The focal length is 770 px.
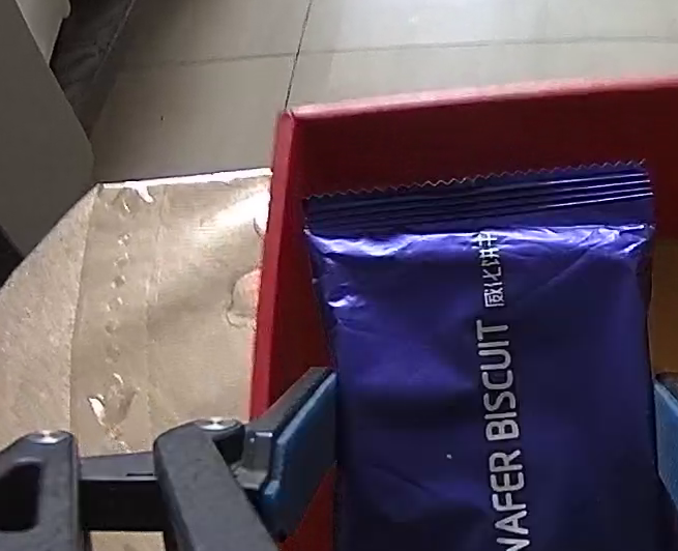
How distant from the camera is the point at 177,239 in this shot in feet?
0.912

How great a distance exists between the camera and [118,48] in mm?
597

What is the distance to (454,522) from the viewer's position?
133mm

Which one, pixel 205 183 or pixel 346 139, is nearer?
pixel 346 139

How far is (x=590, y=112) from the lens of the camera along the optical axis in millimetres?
199

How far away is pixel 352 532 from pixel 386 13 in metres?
0.675

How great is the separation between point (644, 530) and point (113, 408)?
17.7 centimetres

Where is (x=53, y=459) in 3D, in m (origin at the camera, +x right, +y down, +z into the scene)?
(-0.037, 0.023, 0.091)

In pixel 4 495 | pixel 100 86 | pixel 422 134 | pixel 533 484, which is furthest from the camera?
pixel 100 86

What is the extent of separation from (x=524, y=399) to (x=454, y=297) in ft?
0.077

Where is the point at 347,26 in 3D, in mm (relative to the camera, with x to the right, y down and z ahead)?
(3, -244, 736)

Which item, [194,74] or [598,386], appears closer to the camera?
[598,386]

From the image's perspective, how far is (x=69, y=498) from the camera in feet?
0.272

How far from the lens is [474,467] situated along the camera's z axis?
0.442ft

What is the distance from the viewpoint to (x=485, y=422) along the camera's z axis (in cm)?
13.7

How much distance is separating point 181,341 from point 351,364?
4.83 inches

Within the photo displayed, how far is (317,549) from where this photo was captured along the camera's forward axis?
0.176 meters

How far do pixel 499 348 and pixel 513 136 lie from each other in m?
0.087

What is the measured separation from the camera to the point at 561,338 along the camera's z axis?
13.8cm

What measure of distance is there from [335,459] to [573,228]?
64 millimetres

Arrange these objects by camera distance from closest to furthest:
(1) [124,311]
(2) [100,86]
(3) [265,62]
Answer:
(1) [124,311] → (2) [100,86] → (3) [265,62]

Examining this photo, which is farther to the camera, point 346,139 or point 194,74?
point 194,74

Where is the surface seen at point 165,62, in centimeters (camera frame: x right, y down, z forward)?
(-18.2, -21.0, 75.2)
